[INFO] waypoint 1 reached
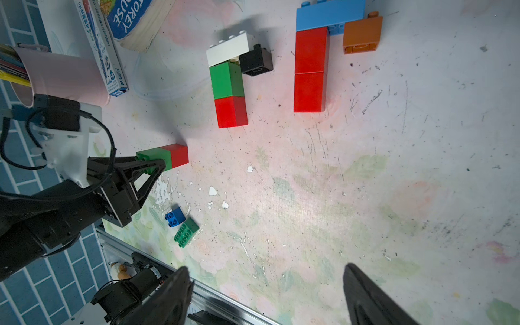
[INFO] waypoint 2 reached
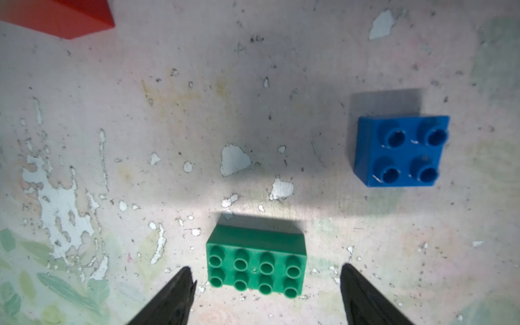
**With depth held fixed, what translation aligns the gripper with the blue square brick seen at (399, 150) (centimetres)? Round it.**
Right: 7cm; up: 6cm.

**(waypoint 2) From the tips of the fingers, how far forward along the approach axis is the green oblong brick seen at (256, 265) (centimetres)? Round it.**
2cm.

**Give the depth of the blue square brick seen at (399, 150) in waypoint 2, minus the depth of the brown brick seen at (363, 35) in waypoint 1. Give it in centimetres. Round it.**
-9cm.

